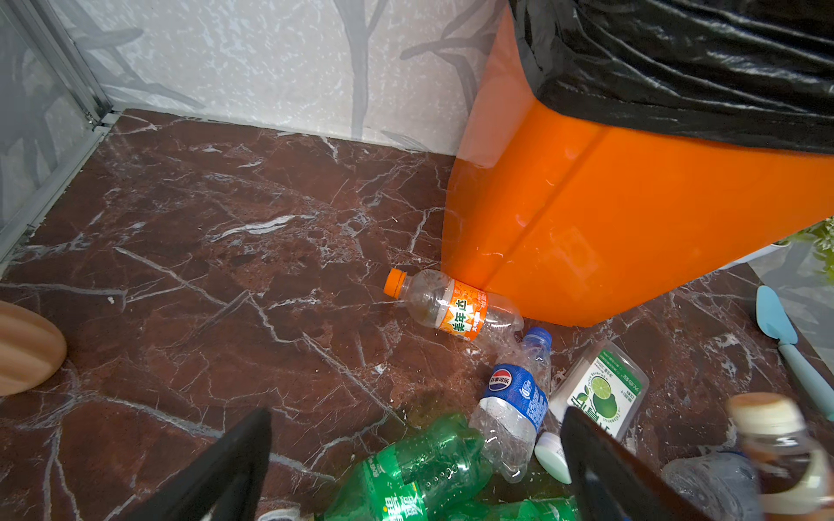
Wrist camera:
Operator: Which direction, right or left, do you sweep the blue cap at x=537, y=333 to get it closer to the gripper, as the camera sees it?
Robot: left
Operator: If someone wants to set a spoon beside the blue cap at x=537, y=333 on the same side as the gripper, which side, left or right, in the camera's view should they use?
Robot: left
